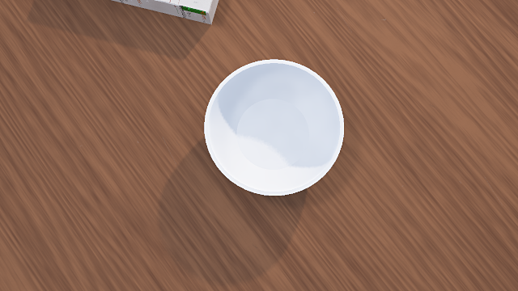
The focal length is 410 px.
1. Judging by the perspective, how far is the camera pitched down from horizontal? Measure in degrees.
80 deg
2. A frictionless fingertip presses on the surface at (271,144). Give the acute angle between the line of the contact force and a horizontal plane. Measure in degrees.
90 deg
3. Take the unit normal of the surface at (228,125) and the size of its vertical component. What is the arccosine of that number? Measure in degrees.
41 deg
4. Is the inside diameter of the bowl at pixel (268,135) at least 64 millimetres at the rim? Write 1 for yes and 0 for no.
1
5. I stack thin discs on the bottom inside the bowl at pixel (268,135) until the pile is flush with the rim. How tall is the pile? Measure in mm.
35 millimetres
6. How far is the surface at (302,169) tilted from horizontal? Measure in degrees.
43 deg
